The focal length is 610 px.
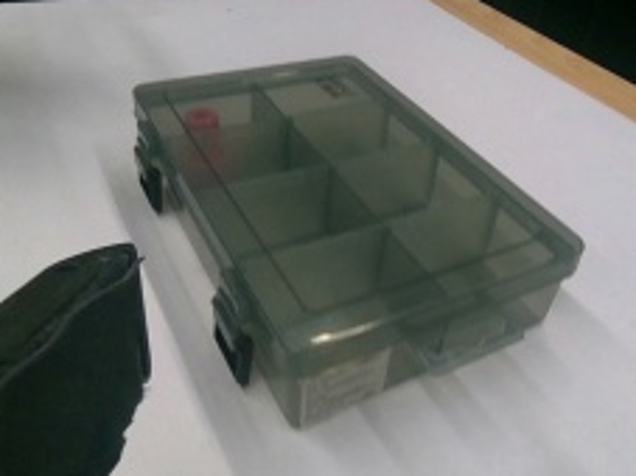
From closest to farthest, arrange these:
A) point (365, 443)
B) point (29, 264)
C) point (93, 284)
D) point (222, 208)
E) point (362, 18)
point (93, 284)
point (365, 443)
point (222, 208)
point (29, 264)
point (362, 18)

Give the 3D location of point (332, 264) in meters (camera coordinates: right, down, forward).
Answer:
(0.006, 0.010, 0.224)

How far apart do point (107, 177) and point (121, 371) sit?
0.892 ft

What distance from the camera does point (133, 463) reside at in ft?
0.687

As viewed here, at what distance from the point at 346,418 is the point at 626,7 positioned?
59.46 inches

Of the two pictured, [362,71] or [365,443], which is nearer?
[365,443]

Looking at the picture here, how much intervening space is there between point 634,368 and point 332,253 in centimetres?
14.1

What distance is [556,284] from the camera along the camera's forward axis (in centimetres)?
24.6

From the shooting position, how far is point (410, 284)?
218 millimetres

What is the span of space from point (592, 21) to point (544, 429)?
149.3cm

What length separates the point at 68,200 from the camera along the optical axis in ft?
1.044

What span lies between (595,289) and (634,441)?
8.4 cm

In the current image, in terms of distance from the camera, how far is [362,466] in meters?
0.212

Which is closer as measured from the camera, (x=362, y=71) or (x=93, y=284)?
(x=93, y=284)

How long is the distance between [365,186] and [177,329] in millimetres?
110

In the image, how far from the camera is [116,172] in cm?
33.9

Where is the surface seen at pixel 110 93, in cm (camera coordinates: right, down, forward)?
(-13.4, -9.4, 40.7)

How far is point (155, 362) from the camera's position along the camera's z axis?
0.797 feet

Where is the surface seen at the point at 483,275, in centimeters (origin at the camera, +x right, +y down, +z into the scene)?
(6.3, 1.4, 22.5)

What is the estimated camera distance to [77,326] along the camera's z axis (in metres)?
0.072

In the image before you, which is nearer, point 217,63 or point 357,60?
point 357,60

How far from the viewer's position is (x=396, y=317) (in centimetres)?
20.5

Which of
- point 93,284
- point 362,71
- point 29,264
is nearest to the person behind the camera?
point 93,284
